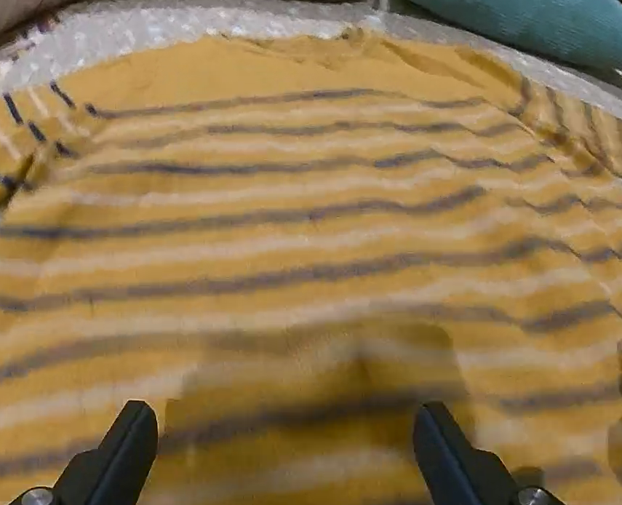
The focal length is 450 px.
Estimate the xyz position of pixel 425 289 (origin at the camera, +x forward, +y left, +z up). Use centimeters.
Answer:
(18.8, -4.9, -1.6)

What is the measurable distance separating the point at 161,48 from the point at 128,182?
20.9 centimetres

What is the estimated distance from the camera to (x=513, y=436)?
0.140 meters

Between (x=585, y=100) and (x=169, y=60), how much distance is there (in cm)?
42.1

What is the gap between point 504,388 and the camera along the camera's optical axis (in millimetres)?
154

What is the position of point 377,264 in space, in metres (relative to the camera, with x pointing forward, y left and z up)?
(0.198, -0.030, -0.005)

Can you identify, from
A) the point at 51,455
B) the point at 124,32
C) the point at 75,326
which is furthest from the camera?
the point at 124,32

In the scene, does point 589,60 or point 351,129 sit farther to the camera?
point 589,60

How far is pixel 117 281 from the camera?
18.2 centimetres

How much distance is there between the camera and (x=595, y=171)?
0.916ft

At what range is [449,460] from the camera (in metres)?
0.086

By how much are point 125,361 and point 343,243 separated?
109 mm

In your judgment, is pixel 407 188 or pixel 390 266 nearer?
pixel 390 266

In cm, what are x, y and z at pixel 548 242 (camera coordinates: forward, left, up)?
(21.6, -12.6, 0.7)

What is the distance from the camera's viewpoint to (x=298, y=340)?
6.40 inches

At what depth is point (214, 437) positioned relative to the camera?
13.0 centimetres

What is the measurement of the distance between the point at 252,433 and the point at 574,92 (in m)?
0.477

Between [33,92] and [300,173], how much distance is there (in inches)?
9.22

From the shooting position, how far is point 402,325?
0.563 feet

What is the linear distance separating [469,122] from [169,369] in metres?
0.266

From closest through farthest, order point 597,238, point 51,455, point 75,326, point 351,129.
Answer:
point 51,455, point 75,326, point 597,238, point 351,129

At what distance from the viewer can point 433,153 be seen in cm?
26.5

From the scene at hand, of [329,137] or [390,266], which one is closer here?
[390,266]
